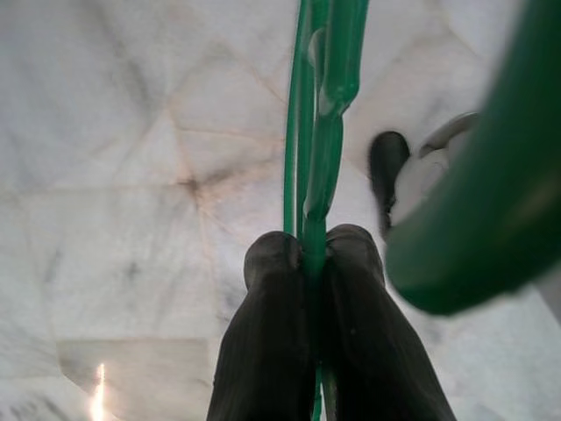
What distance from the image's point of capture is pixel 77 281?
2.296 ft

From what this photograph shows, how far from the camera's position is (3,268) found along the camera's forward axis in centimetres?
72.1

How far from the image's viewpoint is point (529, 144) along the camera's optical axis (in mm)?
161

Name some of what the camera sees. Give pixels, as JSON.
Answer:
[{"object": "green hanger", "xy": [317, 132]}]

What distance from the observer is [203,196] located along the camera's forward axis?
2.035ft

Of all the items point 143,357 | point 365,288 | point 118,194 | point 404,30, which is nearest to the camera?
point 365,288

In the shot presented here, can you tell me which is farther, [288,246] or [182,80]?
[182,80]

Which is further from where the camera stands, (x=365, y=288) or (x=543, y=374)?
(x=543, y=374)

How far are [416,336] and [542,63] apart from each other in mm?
162

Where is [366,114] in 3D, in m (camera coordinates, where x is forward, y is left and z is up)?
(0.558, -0.137, 0.158)

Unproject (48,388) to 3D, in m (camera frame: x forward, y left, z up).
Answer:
(0.800, 0.537, -0.405)

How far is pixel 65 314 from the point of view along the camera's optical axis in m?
0.732

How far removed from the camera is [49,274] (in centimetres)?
70.8

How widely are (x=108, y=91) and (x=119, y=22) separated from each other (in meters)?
0.110

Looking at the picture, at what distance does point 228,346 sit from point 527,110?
0.583 ft

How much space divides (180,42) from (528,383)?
86.6 centimetres

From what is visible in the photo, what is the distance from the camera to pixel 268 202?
613 mm

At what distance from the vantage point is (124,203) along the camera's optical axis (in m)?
0.638
